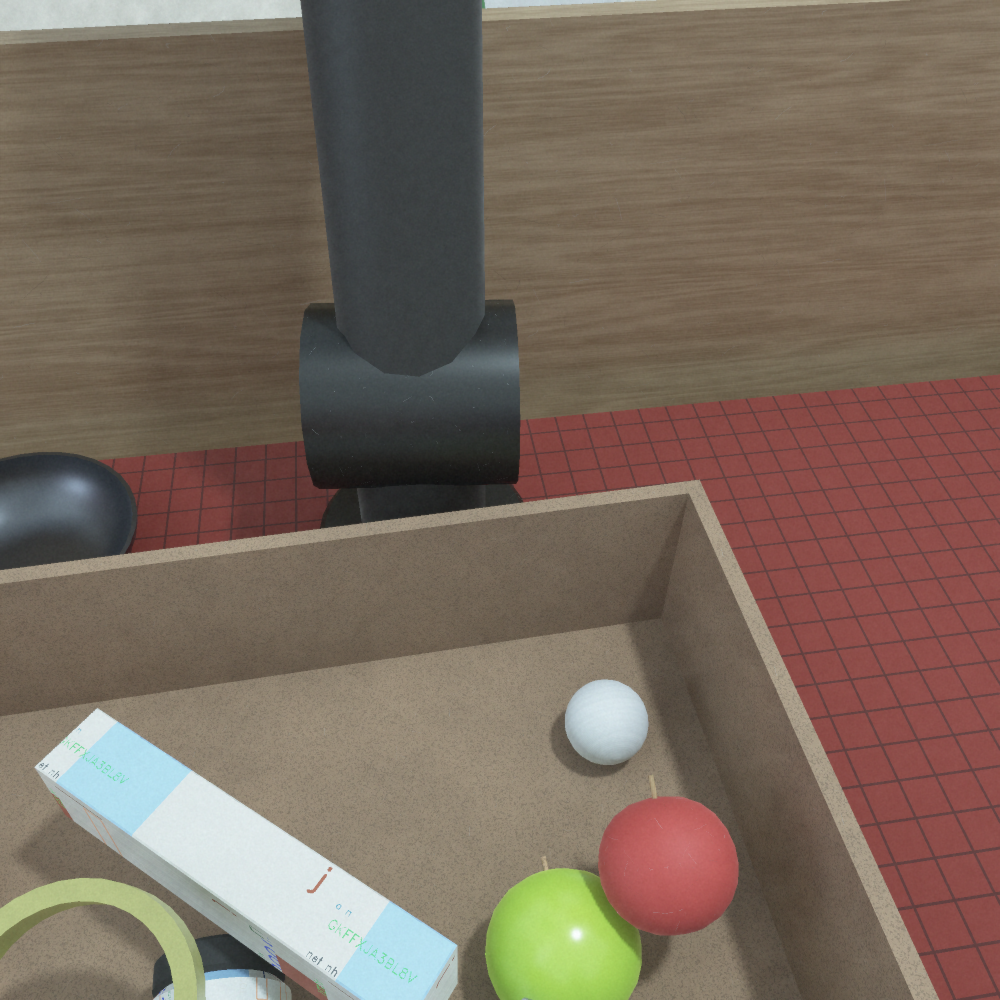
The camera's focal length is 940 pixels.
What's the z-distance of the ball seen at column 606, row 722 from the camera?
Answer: 20.0 inches
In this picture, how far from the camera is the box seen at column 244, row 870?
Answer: 15.4 inches
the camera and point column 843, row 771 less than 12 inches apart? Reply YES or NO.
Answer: NO
